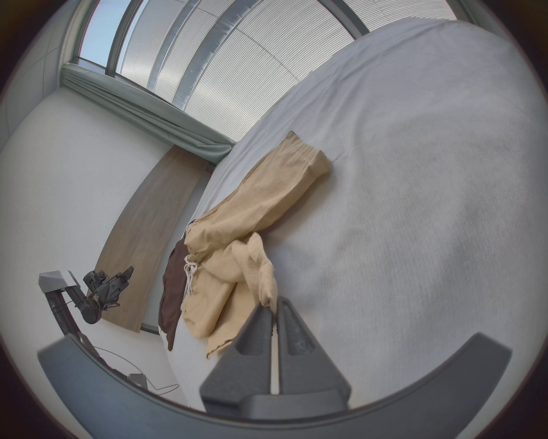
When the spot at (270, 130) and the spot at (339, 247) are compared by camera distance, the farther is the spot at (270, 130).
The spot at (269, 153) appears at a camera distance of 36 cm.
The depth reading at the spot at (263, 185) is 29 cm.
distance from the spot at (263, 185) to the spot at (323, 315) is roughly 24 cm
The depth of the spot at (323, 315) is 10 cm.
